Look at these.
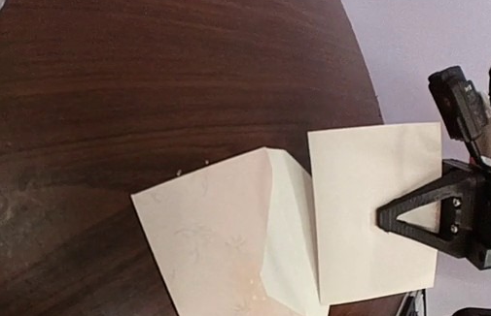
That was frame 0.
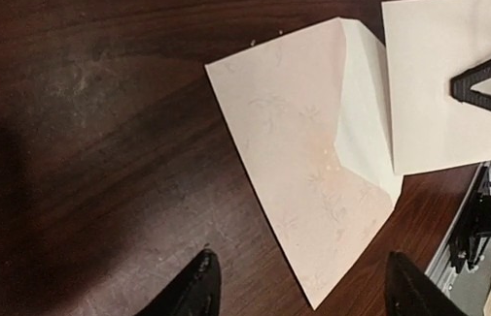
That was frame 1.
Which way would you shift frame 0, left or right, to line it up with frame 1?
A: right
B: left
A
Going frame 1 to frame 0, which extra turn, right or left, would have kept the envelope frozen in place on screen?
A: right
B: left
B
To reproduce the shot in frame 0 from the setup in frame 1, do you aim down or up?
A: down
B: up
B
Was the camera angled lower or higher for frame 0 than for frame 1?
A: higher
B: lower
A
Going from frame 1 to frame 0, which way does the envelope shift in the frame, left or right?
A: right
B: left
B
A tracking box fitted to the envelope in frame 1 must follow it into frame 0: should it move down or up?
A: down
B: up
A
